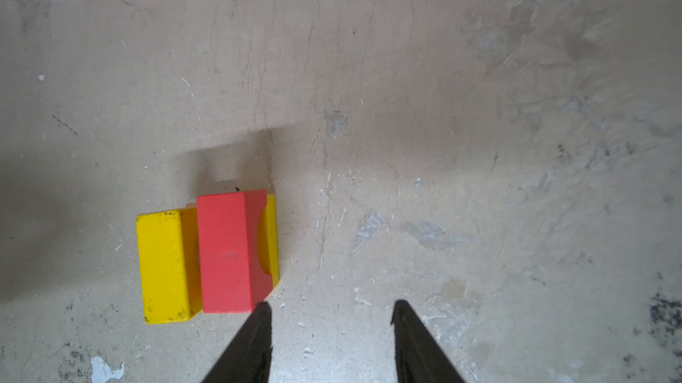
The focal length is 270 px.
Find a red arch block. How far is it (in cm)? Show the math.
Position in the image: (238, 284)
Edges: (200, 254), (257, 250)
Span in the image = √((257 - 200)² + (254 - 250)²) = 57 px
Physical span ≈ 3.1 cm
Distance = focal length × physical span / span in the image = 270 × 3.1 / 57 = 14.7 cm
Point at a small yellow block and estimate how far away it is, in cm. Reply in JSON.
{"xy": [167, 231], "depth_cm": 14.8}
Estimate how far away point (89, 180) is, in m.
0.21
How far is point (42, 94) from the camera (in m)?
0.22
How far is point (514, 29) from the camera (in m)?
0.17
